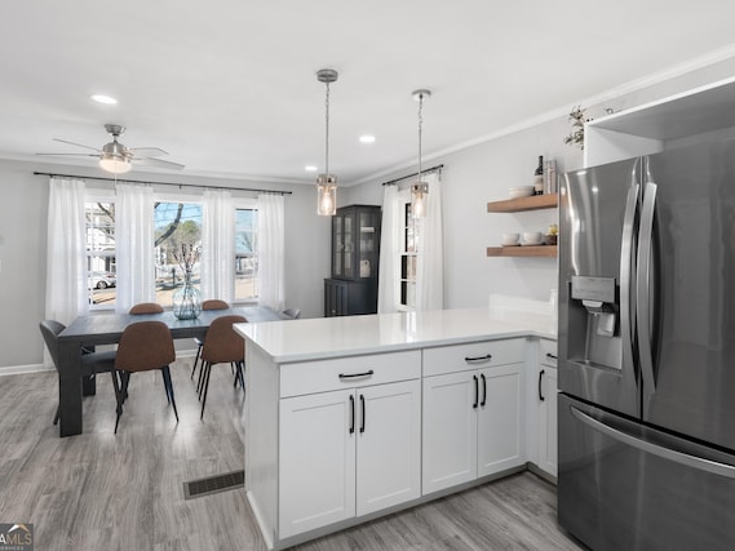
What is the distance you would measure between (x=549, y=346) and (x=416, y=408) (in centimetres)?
88

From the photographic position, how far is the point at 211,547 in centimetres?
198

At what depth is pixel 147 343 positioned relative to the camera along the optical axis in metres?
3.37

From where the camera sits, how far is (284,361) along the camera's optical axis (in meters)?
1.85

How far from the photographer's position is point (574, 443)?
2005 mm

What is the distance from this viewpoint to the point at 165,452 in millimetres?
2958

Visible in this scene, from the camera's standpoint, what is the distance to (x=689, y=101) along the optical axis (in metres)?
1.86

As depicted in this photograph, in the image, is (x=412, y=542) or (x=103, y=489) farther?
(x=103, y=489)

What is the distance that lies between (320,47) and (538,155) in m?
1.95

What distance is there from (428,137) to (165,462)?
3.25 metres

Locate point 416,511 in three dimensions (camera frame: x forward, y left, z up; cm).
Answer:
(229, -25, -123)

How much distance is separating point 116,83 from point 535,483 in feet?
11.5

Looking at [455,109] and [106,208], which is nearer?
[455,109]

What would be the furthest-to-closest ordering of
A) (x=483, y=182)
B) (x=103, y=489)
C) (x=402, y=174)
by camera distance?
(x=402, y=174), (x=483, y=182), (x=103, y=489)

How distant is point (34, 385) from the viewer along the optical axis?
4463 mm

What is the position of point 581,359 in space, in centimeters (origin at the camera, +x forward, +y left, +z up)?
(198, -96, -38)

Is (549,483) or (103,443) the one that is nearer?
(549,483)

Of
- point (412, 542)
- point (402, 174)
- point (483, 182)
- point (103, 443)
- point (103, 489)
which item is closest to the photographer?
point (412, 542)

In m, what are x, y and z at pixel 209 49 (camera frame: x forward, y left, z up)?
(2.29, 0.82, 1.18)

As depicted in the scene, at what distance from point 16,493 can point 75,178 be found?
3767mm

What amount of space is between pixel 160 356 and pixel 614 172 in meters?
3.26

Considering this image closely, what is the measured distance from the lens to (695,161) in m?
1.55

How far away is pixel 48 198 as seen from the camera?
4.97 metres
